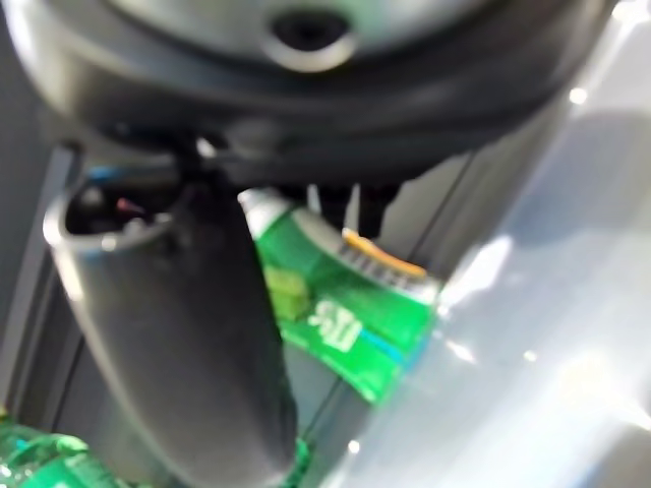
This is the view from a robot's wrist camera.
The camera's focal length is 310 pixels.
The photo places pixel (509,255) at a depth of 116 mm.
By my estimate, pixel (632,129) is 104 mm from the camera.
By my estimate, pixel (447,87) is 47 mm from the camera.
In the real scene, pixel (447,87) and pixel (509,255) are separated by 90 mm, point to point.
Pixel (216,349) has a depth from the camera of 65 mm.
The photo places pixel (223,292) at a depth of 64 mm.
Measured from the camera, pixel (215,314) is 64 mm away.
